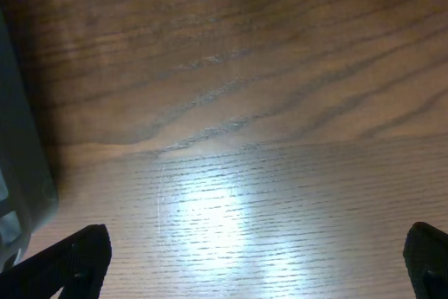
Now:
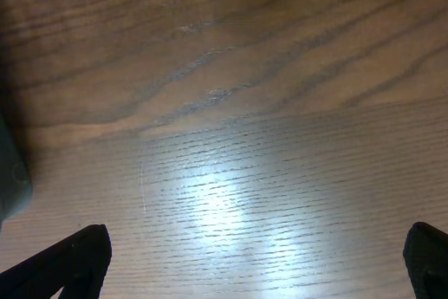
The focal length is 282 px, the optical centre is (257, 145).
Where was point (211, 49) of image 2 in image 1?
[235, 79]
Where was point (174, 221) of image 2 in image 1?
[188, 242]
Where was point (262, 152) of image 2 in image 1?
[278, 178]
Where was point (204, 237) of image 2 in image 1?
[216, 258]
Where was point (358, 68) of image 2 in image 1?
[375, 102]
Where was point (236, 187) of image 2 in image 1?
[252, 211]
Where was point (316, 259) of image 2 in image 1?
[327, 284]
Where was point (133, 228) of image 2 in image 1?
[146, 247]
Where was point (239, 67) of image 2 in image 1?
[261, 96]
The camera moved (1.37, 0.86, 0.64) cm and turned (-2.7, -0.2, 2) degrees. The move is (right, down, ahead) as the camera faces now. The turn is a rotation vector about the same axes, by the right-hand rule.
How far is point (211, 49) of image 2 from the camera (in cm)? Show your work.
In image 1: (235, 79)
Lens distortion: small
Corrected for the turn = (235, 79) rotated by (2.7, 0.2, -2) degrees = (233, 66)
Disparity in x = 233 − 211 = 22 px
Pixels from centre = 233 − 257 = -24 px
Depth = (focal length × move right − pixels from centre × move ahead) / disparity = (282 × 1.37 − (-24) × 0.64) / 22 = (386.34 − (-15.36)) / 22 = 401.7 / 22 = 18.3 cm
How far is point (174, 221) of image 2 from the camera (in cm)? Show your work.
In image 1: (188, 242)
Lens distortion: small
Corrected for the turn = (188, 242) rotated by (2.7, 0.2, -2) degrees = (193, 230)
Disparity in x = 193 − 174 = 19 px
Pixels from centre = 193 − 257 = -64 px
Depth = (focal length × move right − pixels from centre × move ahead) / disparity = (282 × 1.37 − (-64) × 0.64) / 19 = (386.34 − (-40.96)) / 19 = 427.3 / 19 = 22.5 cm
